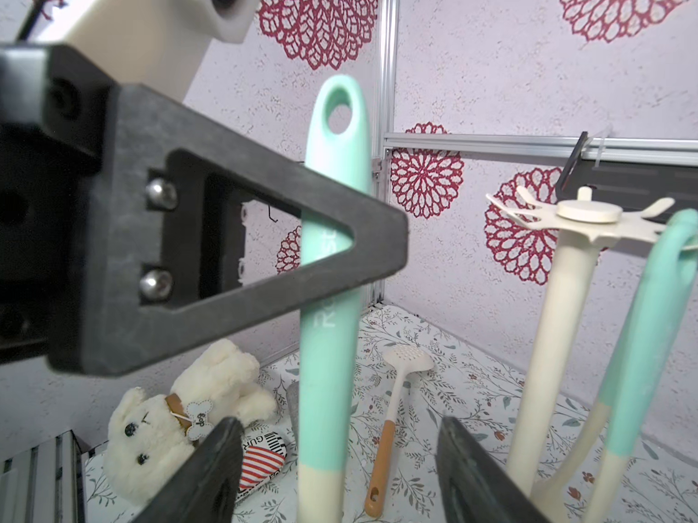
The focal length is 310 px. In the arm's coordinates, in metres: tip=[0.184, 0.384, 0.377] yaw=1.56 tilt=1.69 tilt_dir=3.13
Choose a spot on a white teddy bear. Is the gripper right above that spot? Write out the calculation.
White teddy bear: pixel (160, 425)
Spot straight below the gripper: (340, 435)
Gap right in the picture ≈ -0.267 m
Gap up in the picture ≈ 0.258 m
Picture right, in the arm's axes = (cos(yaw), sin(yaw)) = (cos(1.56), sin(1.56)) = (0.011, 1.000)
Picture up, in the arm's axes = (-sin(yaw), cos(yaw)) = (-1.000, 0.011)
Move = gap right · picture right + gap up · picture up = -0.267 · (0.011, 1.000) + 0.258 · (-1.000, 0.011) = (-0.261, -0.264) m
New position = tip + move = (0.184, 0.384) + (-0.261, -0.264) = (-0.077, 0.120) m
Length of the move = √((-0.261)² + (-0.264)²) = 0.371 m
Lined up (within 0.02 m)? 0.371 ≥ 0.02, so no
